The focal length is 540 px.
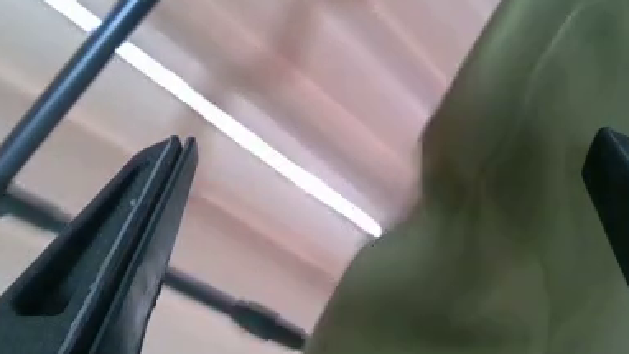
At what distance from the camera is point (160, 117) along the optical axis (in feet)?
2.319

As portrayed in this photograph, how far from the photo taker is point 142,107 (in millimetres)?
695

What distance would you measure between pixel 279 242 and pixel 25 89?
432mm

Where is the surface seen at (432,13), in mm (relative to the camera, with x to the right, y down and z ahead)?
(177, -248, 814)

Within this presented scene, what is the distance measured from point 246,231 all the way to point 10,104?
37.5 centimetres

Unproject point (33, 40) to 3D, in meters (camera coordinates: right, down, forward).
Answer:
(-0.306, -0.150, 0.613)

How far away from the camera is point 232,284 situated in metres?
0.852

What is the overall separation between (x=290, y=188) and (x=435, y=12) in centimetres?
34.3

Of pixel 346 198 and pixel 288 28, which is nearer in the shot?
pixel 288 28

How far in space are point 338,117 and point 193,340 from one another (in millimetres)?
426

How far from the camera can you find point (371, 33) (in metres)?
0.787

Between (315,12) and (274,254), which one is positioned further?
(274,254)

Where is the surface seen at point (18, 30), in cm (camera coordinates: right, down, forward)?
(-31.6, -15.8, 60.3)

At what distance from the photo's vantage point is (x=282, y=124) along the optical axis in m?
0.784

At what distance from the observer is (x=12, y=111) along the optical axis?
0.665 m

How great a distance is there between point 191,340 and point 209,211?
8.68 inches

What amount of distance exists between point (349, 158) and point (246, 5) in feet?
0.953

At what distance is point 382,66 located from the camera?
0.796 metres

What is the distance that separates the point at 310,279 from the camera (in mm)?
977

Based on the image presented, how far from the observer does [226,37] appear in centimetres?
71.7
